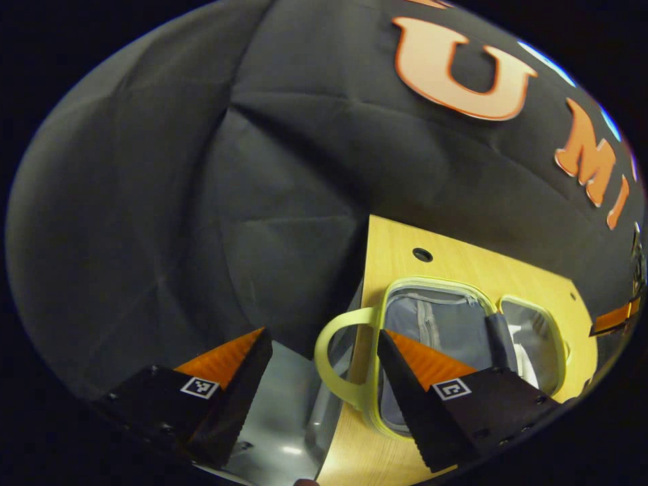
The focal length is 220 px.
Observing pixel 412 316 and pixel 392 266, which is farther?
pixel 392 266

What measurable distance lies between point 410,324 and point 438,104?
0.471 m

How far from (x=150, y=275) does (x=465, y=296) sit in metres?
0.581

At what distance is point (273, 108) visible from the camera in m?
0.357

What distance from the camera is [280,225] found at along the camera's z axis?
0.515 meters

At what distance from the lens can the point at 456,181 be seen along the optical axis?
43.6cm

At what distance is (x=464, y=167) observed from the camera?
0.401 metres

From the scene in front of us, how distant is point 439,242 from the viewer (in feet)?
1.804

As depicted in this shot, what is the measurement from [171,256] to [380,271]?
0.429 meters

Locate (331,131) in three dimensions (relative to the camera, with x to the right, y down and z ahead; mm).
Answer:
(16, -267, 399)

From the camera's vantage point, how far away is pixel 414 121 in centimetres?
35.7

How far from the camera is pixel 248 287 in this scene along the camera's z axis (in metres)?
0.562

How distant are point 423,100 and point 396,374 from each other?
49.9 cm

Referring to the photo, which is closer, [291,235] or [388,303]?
[388,303]

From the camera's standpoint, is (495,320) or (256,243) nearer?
(495,320)

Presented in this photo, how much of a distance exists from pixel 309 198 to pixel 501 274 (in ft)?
2.029

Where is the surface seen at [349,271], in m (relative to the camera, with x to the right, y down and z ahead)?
(0.082, 0.103, 0.672)

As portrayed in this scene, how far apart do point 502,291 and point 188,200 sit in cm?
80.0

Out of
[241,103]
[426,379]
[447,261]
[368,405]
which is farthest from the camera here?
[447,261]

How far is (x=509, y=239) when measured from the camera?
52.7 centimetres

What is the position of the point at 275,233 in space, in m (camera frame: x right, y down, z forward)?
(-0.120, -0.026, 0.520)

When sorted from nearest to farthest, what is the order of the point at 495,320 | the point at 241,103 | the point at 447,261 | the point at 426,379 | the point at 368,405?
the point at 426,379 → the point at 368,405 → the point at 495,320 → the point at 241,103 → the point at 447,261

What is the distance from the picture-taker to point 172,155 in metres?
0.286
